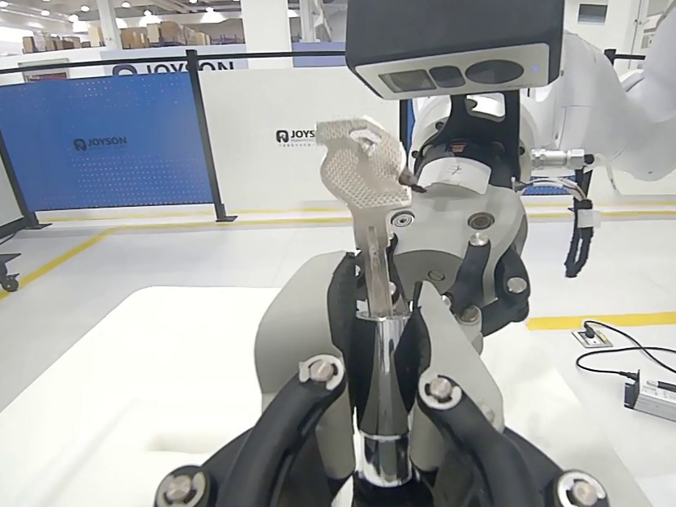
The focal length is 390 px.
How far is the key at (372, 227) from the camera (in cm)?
11.8
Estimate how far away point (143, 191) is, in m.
2.893
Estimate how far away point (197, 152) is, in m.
2.787
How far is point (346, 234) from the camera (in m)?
2.745
